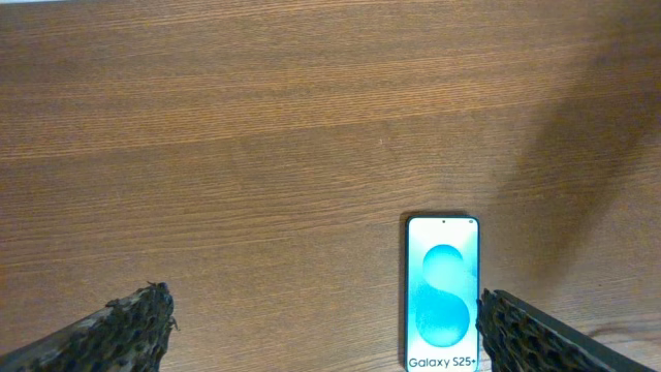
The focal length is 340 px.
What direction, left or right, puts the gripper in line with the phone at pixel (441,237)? Right
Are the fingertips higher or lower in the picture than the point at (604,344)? Higher
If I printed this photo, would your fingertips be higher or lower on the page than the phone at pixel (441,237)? Lower
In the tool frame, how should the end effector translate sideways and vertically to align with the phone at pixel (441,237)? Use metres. 0.113 metres right, 0.124 metres down
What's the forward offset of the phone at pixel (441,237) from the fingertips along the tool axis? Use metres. 0.213 metres
